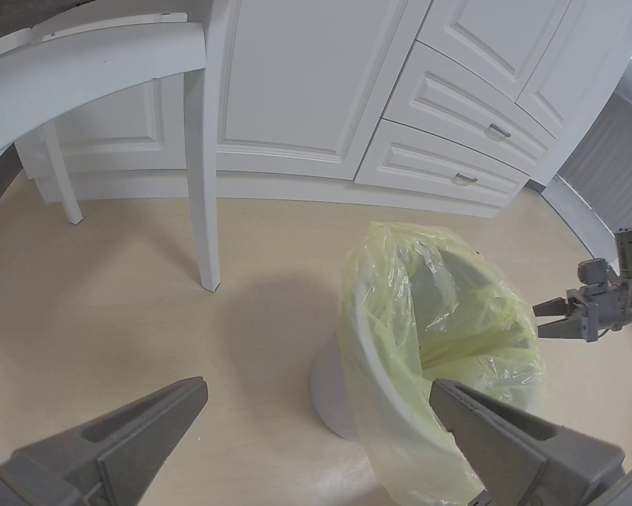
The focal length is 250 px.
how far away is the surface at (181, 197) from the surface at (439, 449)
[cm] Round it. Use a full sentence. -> From the surface at (439, 449) to the surface at (181, 197) it is 64 cm.
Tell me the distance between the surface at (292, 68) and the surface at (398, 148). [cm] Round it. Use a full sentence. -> The surface at (292, 68) and the surface at (398, 148) are 32 cm apart.
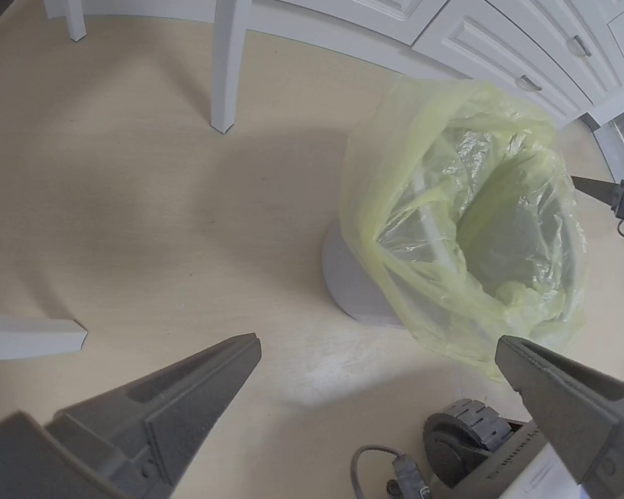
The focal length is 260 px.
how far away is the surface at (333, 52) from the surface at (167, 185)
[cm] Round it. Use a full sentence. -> From the surface at (167, 185) to the surface at (333, 52) it is 44 cm.
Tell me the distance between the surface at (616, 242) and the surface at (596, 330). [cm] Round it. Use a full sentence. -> The surface at (616, 242) and the surface at (596, 330) are 82 cm apart.
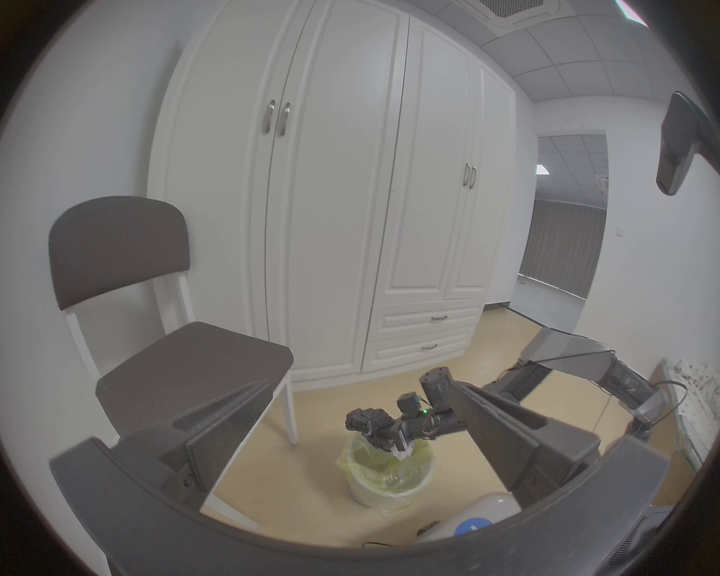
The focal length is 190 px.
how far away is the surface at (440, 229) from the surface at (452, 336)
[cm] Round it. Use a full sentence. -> From the surface at (452, 336) to the surface at (440, 229) it is 64 cm.
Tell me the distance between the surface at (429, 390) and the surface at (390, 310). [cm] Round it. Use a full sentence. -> The surface at (429, 390) and the surface at (390, 310) are 50 cm apart.
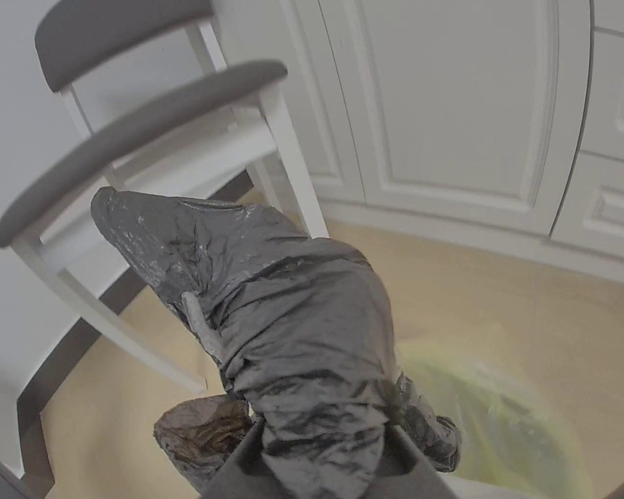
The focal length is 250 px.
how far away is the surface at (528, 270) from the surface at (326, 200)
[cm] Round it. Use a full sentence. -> From the surface at (326, 200) to the surface at (528, 270) it is 51 cm.
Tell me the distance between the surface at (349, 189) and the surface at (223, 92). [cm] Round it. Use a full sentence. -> The surface at (349, 189) and the surface at (223, 92) are 43 cm apart.
